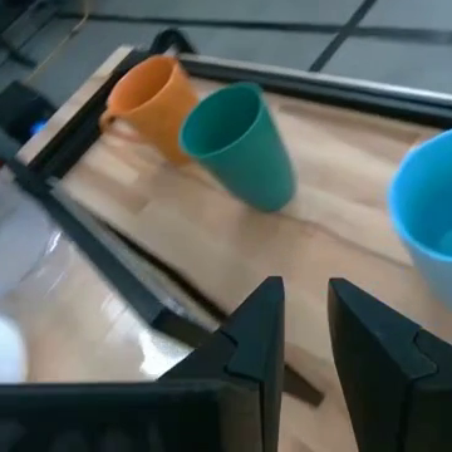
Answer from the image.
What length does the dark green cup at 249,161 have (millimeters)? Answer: 110 millimetres
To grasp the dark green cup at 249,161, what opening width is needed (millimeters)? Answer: 65 millimetres
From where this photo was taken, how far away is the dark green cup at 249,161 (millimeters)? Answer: 325 millimetres
